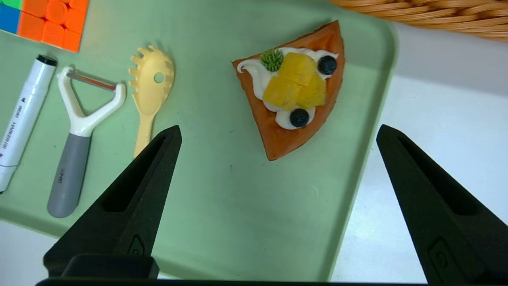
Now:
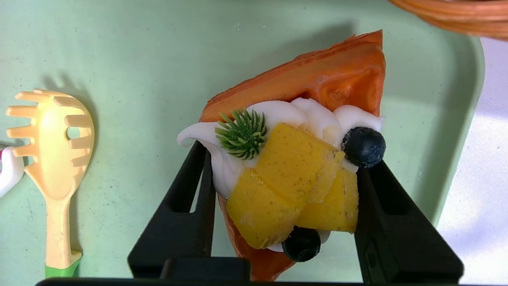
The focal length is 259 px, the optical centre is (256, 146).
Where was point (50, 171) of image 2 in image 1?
[145, 97]
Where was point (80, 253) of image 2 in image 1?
hidden
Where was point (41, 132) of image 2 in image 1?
[143, 73]
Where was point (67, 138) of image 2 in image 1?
[155, 81]
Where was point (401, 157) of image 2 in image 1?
[357, 100]
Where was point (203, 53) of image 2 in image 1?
[242, 34]
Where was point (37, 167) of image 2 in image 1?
[136, 94]
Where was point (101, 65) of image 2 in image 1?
[180, 38]
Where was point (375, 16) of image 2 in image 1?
[342, 17]
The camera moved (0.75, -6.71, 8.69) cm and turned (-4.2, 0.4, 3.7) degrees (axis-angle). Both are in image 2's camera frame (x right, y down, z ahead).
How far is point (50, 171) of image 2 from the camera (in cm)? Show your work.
Same point in image 1: (145, 97)
Lens distortion: small
Without the rotation = (145, 97) rotated by (4.2, -0.4, -3.7) degrees = (137, 84)
Parallax in x = 137 - 50 = 87 px
Pixels from centre = 137 - 256 = -119 px
Depth = (focal length · move right - pixels from centre · move ahead) / parallax = (259 · 0.75 - (-119) · 8.69) / 87 = (194.25 - (-1034.11)) / 87 = 1228.36 / 87 = 14.1 cm
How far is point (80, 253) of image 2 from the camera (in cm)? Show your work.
Same point in image 1: hidden, so can't triangulate
Depth by eye ≈ 15.3 cm
